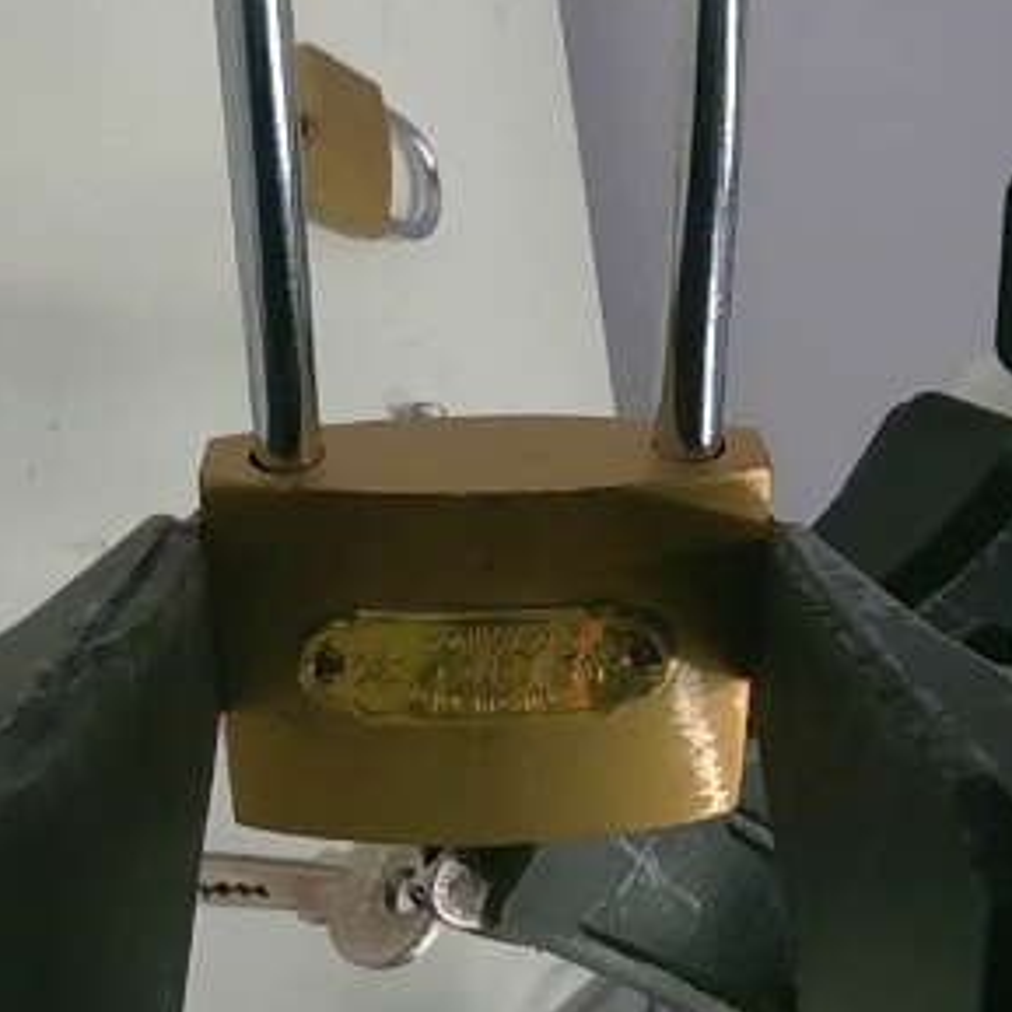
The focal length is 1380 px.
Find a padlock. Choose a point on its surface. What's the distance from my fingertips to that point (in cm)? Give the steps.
Where the fingertips would meet: pixel (496, 555), depth ≈ 14.9 cm
Padlock: pixel (488, 618), depth ≈ 13.4 cm
Ahead = object depth − fingertip depth = 13.4 − 14.9 = -1.5 cm
Right of the fingertips ≈ -0.1 cm
Down from the fingertips ≈ 0.4 cm
Straight-line distance = √(ahead² + right² + down²) = √((-1.5)² + (-0.1)² + 0.4²) = 1.6 cm
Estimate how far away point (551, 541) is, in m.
0.132
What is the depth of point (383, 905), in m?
0.168
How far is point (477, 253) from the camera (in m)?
0.652
